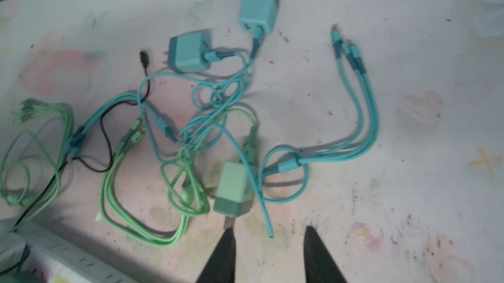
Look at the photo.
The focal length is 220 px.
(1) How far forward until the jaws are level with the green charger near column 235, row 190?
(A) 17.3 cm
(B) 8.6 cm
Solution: (B)
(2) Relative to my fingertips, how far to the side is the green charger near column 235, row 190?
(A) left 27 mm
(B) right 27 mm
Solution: (A)
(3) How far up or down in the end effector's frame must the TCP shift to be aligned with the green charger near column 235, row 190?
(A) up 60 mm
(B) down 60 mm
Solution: (B)
